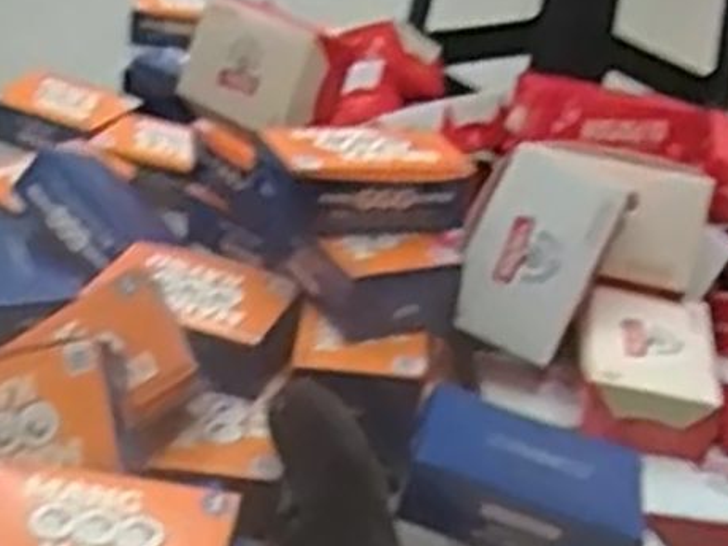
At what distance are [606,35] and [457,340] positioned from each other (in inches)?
18.62

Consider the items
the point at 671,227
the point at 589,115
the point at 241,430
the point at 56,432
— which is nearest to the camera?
the point at 56,432

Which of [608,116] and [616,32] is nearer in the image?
[608,116]

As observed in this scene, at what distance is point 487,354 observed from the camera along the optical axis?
1.142 metres

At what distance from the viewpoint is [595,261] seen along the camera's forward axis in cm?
112.0

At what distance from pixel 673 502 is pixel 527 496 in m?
0.181

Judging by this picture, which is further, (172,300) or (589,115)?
(589,115)

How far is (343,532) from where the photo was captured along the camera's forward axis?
860 millimetres

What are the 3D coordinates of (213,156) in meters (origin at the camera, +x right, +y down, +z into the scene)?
(-0.156, -0.121, 1.288)

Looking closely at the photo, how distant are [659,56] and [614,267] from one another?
44.1 centimetres

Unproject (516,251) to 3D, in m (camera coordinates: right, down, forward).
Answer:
(0.138, -0.019, 1.120)

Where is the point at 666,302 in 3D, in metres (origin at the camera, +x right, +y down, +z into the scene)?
(0.284, 0.028, 1.163)

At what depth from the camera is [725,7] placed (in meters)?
1.525

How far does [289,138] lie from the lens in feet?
3.669

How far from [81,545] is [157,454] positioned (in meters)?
0.205

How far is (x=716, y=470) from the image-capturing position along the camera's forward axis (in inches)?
41.43

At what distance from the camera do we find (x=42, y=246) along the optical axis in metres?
1.294

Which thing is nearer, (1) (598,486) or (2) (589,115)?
(1) (598,486)

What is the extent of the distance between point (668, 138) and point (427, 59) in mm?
308

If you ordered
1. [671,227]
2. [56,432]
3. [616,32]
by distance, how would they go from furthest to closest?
[616,32], [671,227], [56,432]

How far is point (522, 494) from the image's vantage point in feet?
2.900

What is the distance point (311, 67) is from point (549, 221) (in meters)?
0.271

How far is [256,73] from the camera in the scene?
123.2 cm
